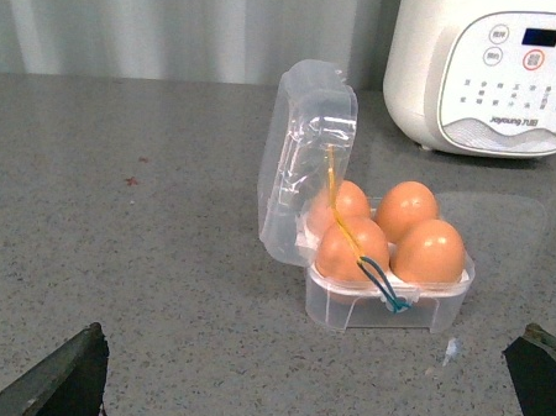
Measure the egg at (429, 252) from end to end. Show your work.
Real span ≈ 3.9 cm
Edges: (395, 252), (465, 252)
Span in pixels = 465 - 395 = 70 px
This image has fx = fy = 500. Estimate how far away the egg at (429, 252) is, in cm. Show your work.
Depth = focal length × real span / span in pixels = 500 × 3.9 / 70 = 27.9 cm
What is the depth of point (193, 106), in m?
0.66
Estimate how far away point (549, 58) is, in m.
0.44
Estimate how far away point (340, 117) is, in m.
0.23
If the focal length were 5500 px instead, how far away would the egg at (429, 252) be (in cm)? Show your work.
Depth = focal length × real span / span in pixels = 5500 × 3.9 / 70 = 306.4 cm
